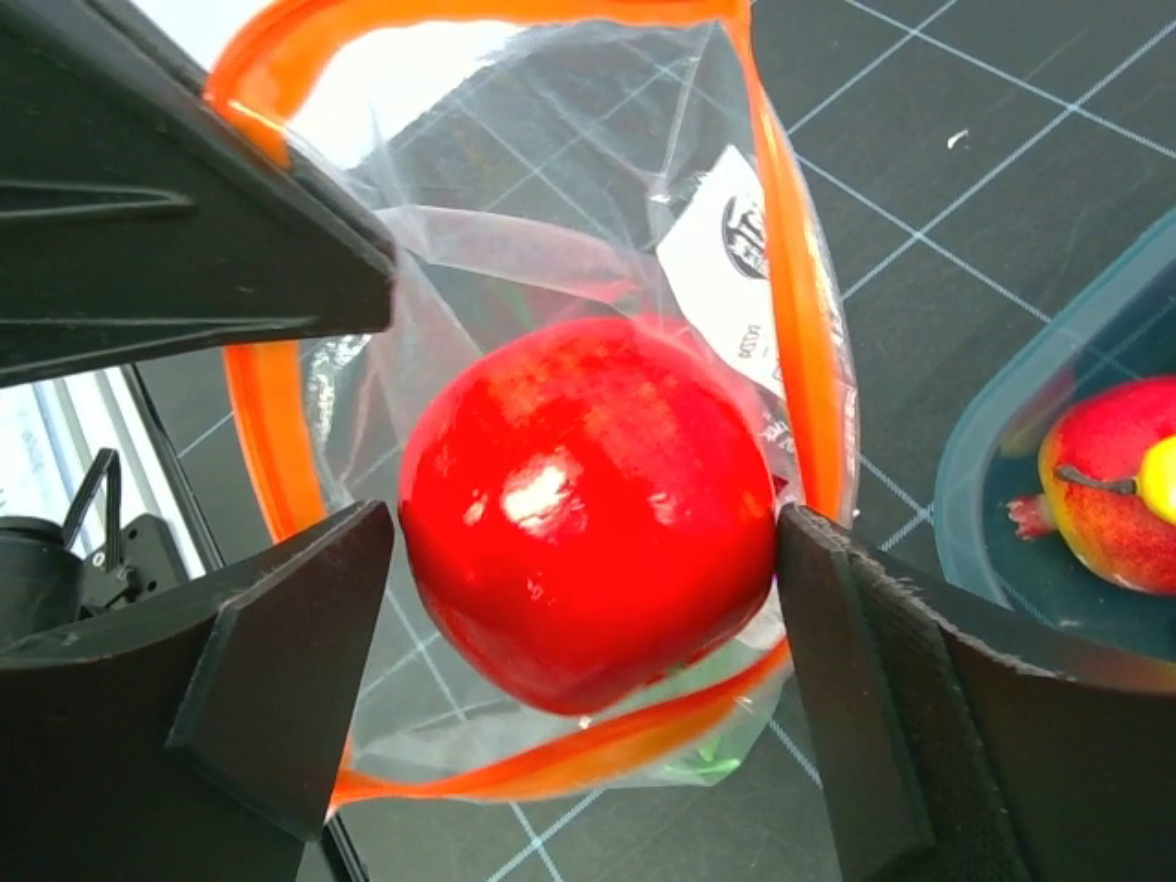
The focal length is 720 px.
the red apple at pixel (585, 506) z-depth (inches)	4.6
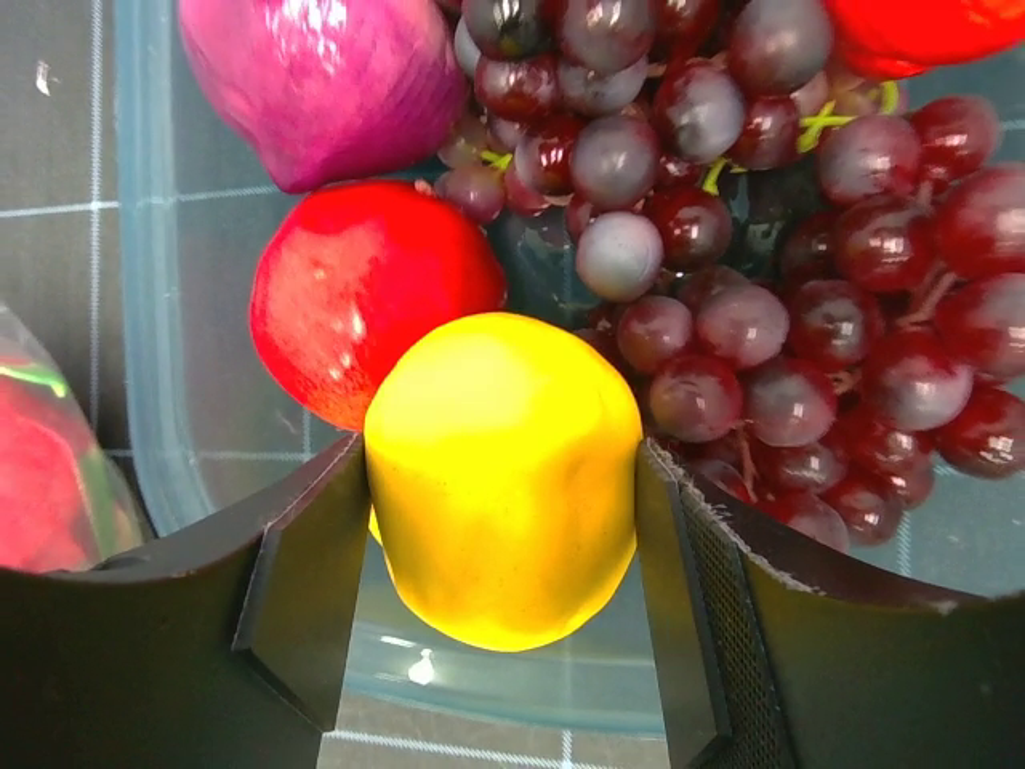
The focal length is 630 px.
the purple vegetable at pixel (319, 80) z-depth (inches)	5.9
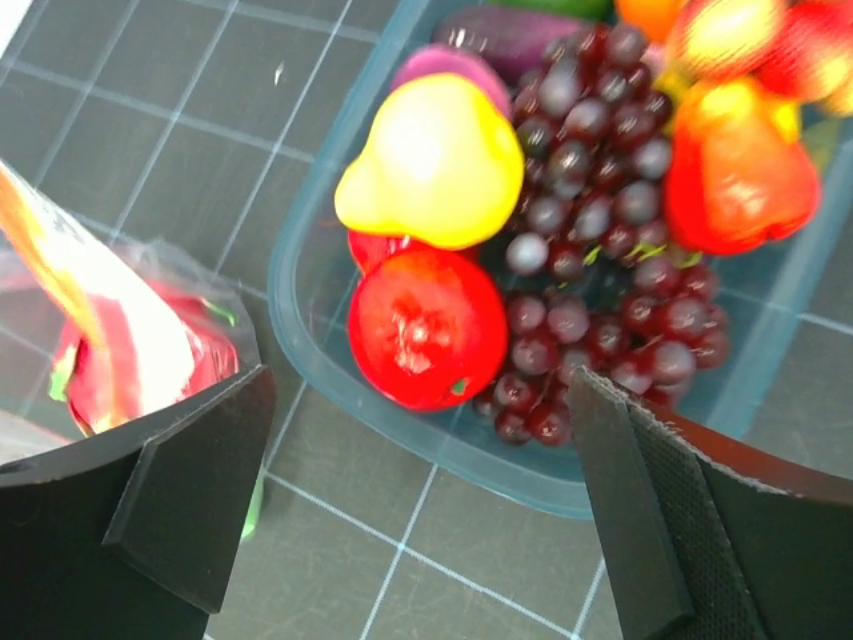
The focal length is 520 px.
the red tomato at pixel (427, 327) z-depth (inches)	9.2
